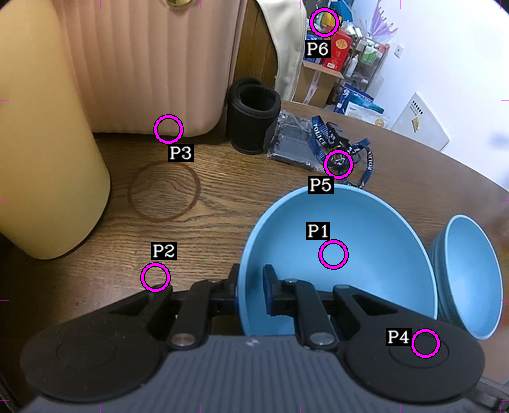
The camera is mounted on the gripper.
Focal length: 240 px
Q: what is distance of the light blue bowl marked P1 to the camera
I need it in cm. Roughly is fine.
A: 18 cm
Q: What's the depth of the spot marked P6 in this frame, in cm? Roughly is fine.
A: 158 cm
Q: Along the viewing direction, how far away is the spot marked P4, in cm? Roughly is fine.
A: 5 cm
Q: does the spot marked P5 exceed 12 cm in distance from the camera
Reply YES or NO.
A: YES
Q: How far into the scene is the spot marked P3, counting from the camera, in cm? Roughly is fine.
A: 23 cm
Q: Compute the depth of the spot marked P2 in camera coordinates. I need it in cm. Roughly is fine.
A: 18 cm
